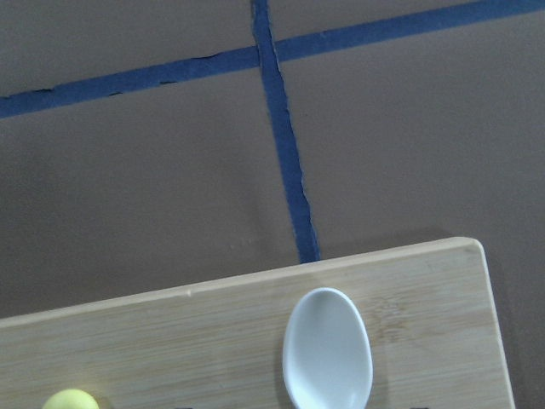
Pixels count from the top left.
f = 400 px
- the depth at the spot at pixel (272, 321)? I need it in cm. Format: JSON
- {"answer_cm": 16}
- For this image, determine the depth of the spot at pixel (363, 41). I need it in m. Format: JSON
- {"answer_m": 0.18}
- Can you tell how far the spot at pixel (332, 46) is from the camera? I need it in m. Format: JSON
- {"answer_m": 0.18}
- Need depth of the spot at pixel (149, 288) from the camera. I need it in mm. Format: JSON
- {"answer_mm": 173}
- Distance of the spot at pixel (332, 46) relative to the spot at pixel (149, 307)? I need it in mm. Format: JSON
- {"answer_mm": 138}
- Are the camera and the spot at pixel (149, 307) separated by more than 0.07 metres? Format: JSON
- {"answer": true}
